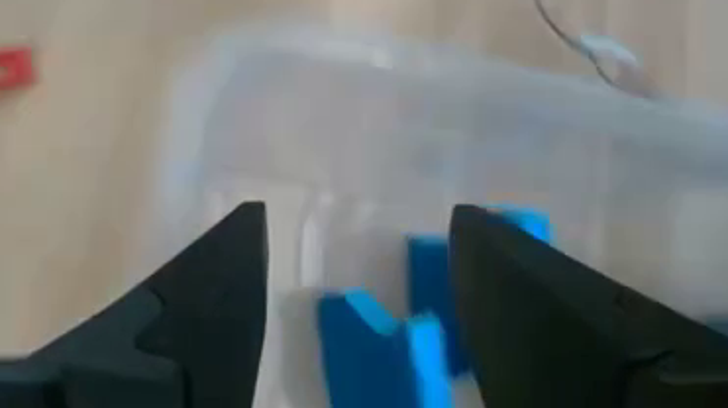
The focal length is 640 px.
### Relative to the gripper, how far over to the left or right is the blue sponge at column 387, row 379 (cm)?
My estimate is 2.4 cm right.

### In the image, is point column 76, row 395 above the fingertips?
No.

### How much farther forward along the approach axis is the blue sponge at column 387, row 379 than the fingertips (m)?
0.100 m.

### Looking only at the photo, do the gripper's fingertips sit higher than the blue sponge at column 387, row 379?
Yes.

